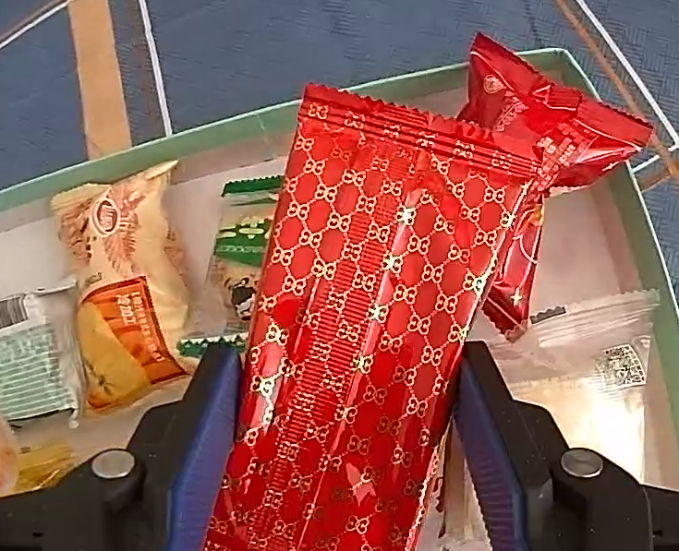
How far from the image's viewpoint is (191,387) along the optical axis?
0.101 meters

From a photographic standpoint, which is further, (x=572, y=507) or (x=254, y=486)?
(x=254, y=486)

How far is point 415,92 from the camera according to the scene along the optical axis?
0.198 meters

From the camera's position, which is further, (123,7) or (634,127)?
(123,7)

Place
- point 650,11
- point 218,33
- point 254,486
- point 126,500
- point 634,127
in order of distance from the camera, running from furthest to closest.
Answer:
point 218,33, point 650,11, point 634,127, point 254,486, point 126,500

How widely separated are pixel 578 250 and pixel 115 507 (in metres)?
0.167

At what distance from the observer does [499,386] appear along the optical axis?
10.1 cm

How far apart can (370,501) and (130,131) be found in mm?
205

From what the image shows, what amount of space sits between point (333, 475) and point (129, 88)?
0.218 meters

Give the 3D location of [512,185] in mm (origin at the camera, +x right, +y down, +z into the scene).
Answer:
(37, -19, 116)

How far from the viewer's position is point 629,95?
20.2cm

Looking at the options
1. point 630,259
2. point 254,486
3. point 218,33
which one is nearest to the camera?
point 254,486

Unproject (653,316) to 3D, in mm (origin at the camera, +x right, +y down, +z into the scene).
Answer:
(101, 16, 164)

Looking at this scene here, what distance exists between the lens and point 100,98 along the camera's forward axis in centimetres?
25.7

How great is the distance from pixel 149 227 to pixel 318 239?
0.101 m

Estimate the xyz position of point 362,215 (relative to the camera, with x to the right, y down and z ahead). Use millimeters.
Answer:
(5, -13, 119)

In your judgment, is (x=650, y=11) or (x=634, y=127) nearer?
(x=634, y=127)

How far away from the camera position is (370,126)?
121mm

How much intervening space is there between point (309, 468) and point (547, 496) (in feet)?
0.178

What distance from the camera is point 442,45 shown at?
0.735 feet

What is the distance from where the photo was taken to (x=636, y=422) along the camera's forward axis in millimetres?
134

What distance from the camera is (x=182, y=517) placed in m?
0.077

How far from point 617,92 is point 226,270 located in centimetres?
16.8
